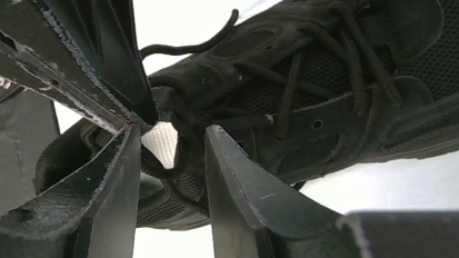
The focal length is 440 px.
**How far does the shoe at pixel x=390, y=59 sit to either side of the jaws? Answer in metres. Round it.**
Close to 0.09m right.

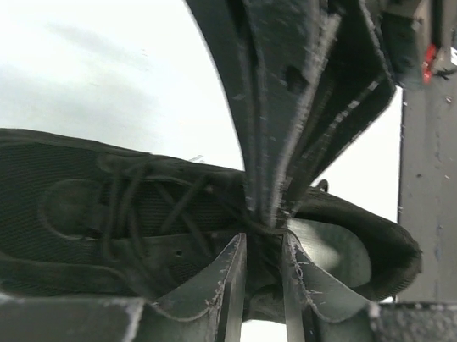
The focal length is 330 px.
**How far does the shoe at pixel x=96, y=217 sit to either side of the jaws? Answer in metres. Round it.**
Close to 0.08m left.

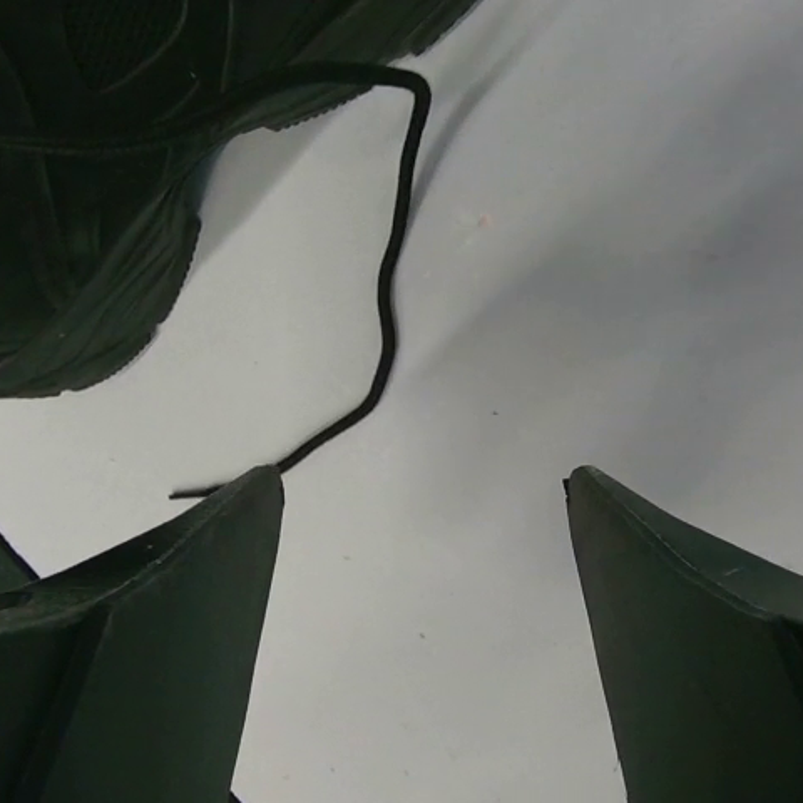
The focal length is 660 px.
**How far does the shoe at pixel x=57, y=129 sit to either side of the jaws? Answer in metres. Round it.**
Close to 0.07m left.

